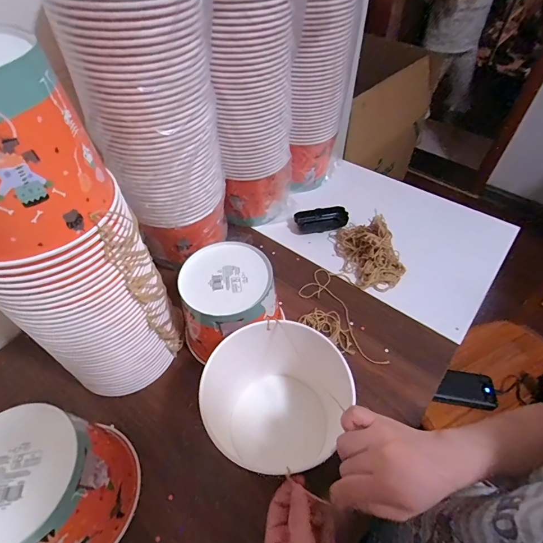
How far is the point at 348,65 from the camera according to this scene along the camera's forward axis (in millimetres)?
632

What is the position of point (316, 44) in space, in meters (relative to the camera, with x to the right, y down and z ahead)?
(0.073, -0.374, 0.546)

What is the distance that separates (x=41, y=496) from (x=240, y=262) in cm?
33.1

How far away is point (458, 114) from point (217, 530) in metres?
2.427

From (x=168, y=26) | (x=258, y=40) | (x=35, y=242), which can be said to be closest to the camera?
(x=35, y=242)

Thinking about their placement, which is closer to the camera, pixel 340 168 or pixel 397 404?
pixel 397 404

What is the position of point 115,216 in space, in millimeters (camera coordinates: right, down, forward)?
(-154, -54, 329)

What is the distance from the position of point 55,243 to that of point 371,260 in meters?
0.502

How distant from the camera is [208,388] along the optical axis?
0.473 m

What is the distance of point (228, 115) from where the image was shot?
0.517 m

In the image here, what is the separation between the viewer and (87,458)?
34.4 centimetres

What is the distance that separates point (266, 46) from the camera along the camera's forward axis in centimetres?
45.4

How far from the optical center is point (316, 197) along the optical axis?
83.4cm

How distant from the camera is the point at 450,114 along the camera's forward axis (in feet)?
6.928

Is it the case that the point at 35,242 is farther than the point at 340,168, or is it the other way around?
the point at 340,168

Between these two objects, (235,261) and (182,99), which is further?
(235,261)

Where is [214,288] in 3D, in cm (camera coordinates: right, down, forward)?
(-8.0, 2.3, 46.7)

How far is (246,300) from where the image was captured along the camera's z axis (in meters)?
0.447

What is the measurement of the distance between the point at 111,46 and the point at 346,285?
49.1 centimetres

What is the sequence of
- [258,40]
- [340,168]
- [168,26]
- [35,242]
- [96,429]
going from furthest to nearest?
[340,168] → [258,40] → [96,429] → [168,26] → [35,242]

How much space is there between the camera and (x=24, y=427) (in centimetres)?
35.3

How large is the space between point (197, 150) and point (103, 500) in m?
0.428

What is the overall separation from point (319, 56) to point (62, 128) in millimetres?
462
